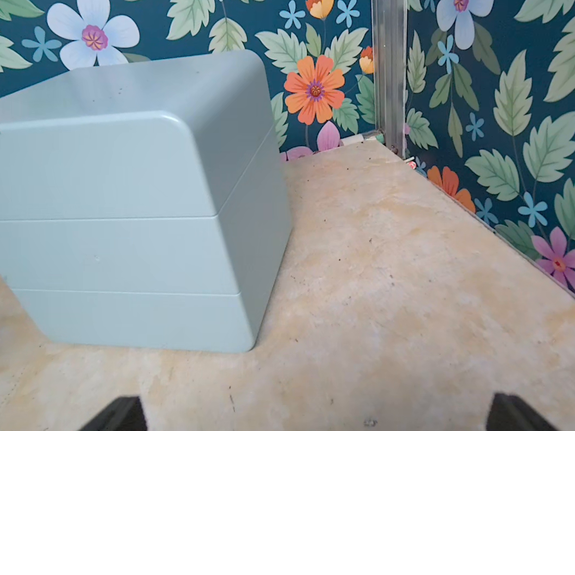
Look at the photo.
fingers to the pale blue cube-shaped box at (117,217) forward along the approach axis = 12.2 cm.
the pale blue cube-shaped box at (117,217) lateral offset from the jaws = Left by 10.6 cm.
